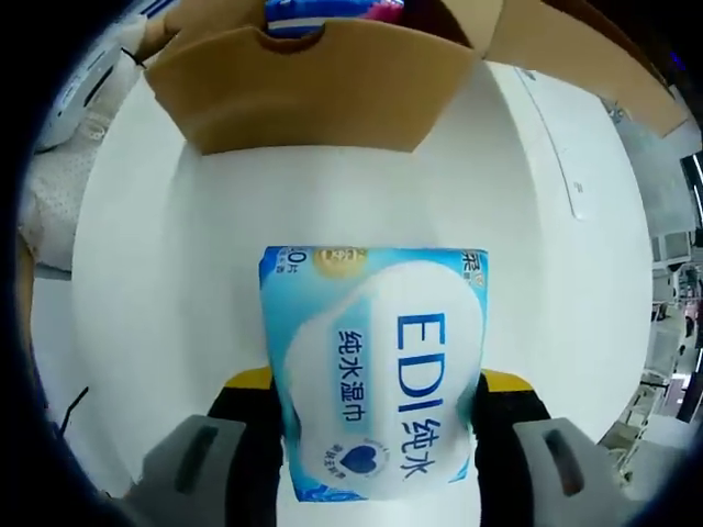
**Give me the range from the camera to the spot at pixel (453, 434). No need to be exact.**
The depth is 7 cm.

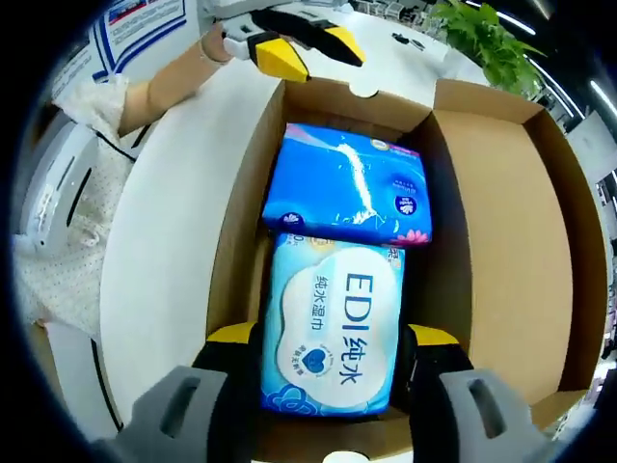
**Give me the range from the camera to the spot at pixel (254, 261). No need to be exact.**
The depth is 17 cm.

